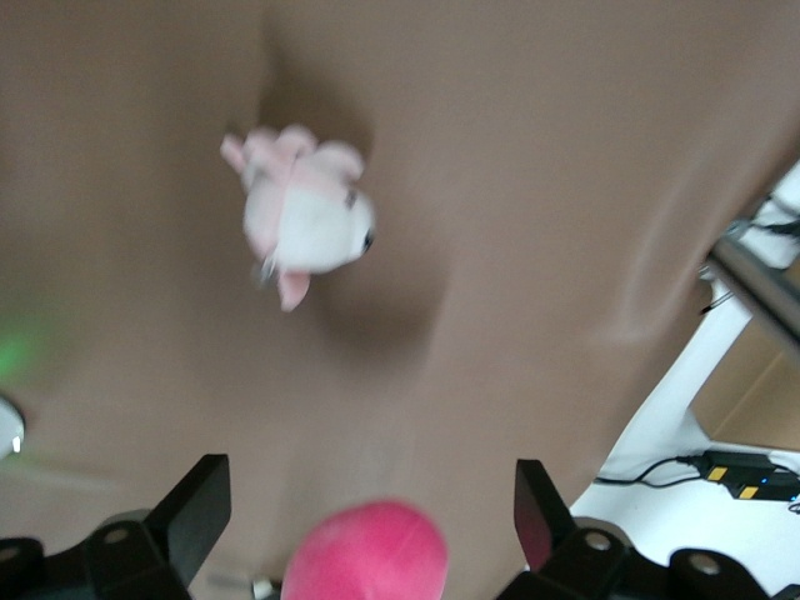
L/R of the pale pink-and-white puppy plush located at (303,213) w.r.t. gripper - left
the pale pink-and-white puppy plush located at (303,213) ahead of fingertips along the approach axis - 253 mm
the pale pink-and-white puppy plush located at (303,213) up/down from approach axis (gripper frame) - up: 118 mm
